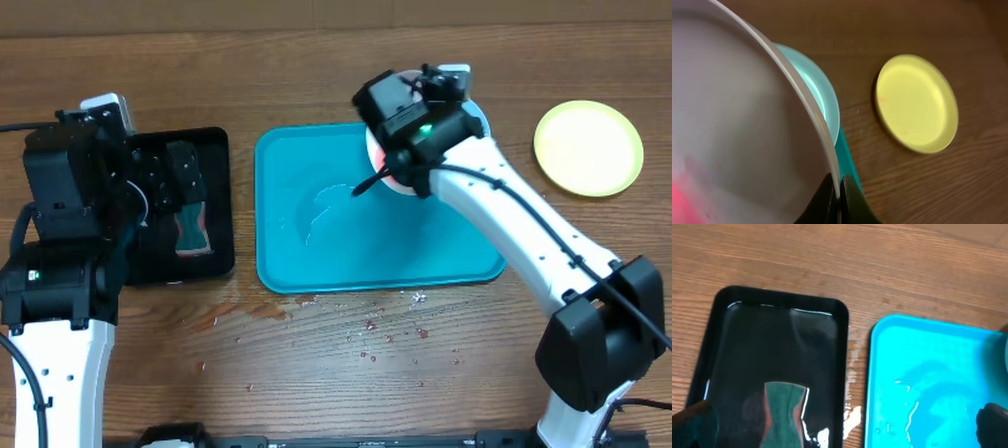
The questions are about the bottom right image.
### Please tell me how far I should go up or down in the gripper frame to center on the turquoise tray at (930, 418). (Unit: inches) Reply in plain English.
Viewed through the wrist-mounted camera, the turquoise tray at (930, 418) is displaced vertically from the gripper's boresight by 9.1 inches down.

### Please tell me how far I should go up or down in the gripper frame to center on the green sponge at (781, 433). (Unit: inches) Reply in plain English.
Viewed through the wrist-mounted camera, the green sponge at (781, 433) is displaced vertically from the gripper's boresight by 7.7 inches down.

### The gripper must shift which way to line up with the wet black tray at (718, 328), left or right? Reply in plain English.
The side of the gripper that the wet black tray at (718, 328) is on is the left.

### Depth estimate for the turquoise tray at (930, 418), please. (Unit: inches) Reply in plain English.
In camera coordinates, the turquoise tray at (930, 418) has a depth of 15.5 inches.

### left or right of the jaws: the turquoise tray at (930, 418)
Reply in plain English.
The side of the gripper that the turquoise tray at (930, 418) is on is the right.

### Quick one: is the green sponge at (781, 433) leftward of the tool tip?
Yes

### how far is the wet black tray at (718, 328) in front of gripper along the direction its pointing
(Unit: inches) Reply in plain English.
The remaining forward travel before the fingers are even with the wet black tray at (718, 328) is 10.4 inches.

